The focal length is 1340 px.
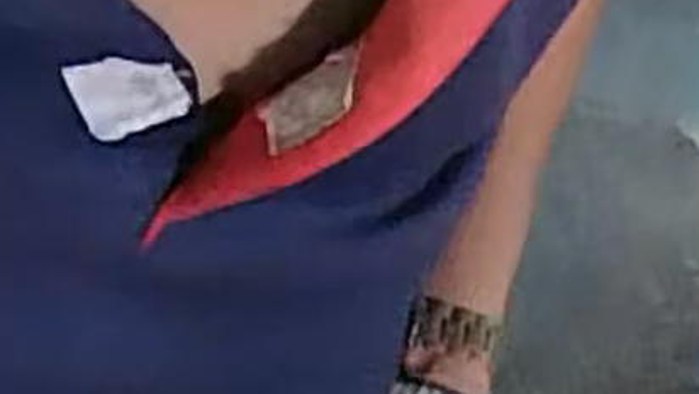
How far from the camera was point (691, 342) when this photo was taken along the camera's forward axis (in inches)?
66.26

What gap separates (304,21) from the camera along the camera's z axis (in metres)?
0.272

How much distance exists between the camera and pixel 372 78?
0.252 m

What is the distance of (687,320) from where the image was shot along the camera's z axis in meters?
1.697

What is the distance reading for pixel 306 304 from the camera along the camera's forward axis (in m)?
0.362

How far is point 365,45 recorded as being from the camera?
256 millimetres

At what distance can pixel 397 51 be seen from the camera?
0.247m
